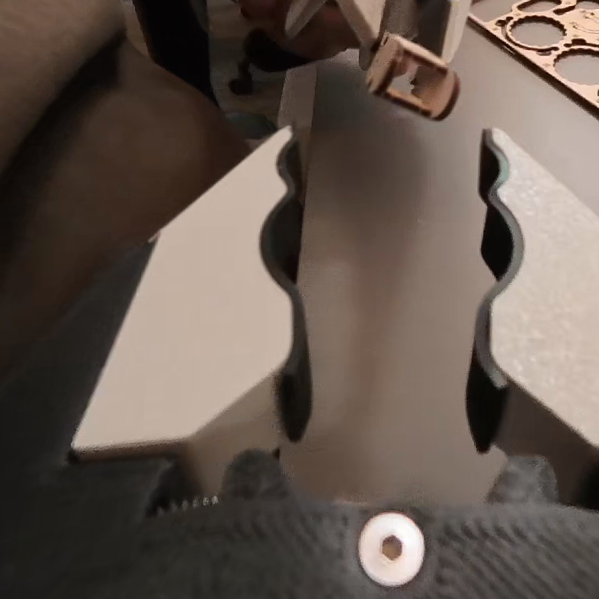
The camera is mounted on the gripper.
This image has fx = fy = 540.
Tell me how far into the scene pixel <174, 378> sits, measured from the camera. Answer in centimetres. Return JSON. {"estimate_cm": 7.8}
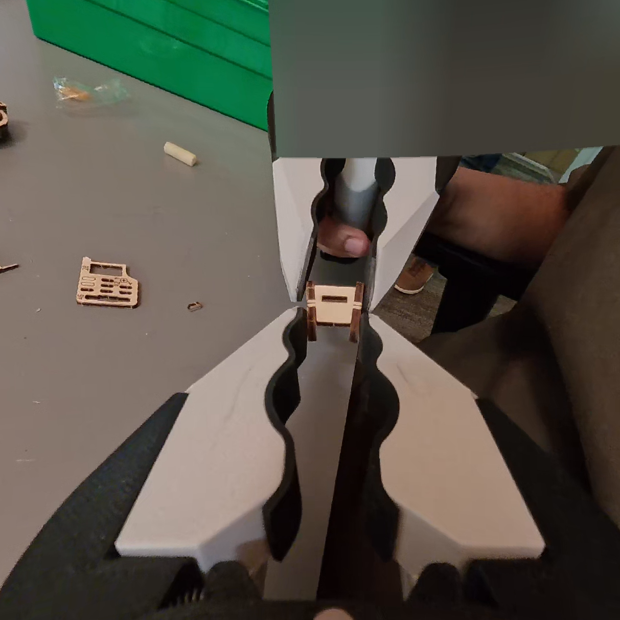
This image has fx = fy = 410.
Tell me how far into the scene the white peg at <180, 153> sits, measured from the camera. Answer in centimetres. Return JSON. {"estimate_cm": 36.5}
